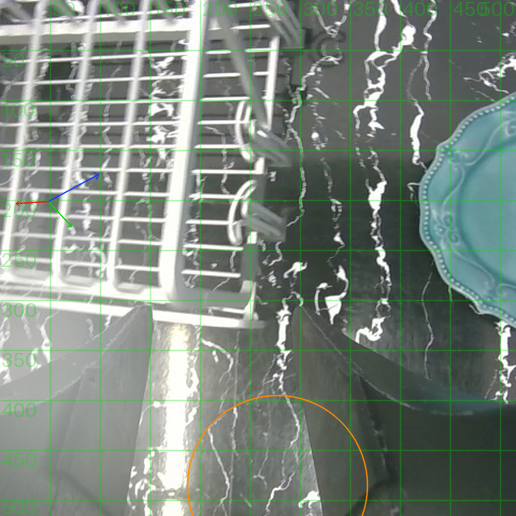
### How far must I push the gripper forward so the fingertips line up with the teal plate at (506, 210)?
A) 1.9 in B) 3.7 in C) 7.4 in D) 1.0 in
C) 7.4 in

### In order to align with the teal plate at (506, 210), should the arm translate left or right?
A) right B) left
A) right

